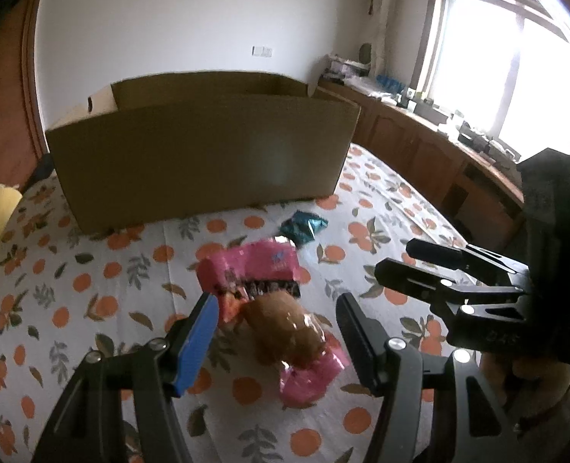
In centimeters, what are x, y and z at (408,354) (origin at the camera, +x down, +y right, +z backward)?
(4.3, 4.4, -6.6)

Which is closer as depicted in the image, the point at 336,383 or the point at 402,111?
the point at 336,383

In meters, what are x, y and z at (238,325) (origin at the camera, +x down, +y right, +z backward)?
(0.063, -0.031, -0.148)

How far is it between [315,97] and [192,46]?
1.767 meters

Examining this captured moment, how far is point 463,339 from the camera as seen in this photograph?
0.078 metres

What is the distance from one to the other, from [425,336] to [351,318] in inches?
5.45

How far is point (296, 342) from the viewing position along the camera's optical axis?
126 millimetres

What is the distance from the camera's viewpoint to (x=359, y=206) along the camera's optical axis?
301 mm

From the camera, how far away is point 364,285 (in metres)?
0.207

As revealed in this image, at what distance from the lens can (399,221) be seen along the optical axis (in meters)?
0.294

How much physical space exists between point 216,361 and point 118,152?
0.179 meters

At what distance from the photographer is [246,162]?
216 millimetres

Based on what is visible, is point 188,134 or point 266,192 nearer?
point 188,134

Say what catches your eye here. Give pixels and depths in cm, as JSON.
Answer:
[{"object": "small teal snack packet", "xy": [303, 226], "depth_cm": 22.8}, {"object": "pink snack packet", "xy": [257, 267], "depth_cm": 16.2}, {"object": "open cardboard box", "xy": [204, 156], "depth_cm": 19.2}, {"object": "wrapper", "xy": [284, 328], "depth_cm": 13.1}, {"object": "bed sheet", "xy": [89, 282], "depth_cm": 15.2}]

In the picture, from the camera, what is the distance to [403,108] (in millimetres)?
1414

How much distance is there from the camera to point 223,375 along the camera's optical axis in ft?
0.428

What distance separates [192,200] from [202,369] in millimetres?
158

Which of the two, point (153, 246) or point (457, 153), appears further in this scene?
point (457, 153)
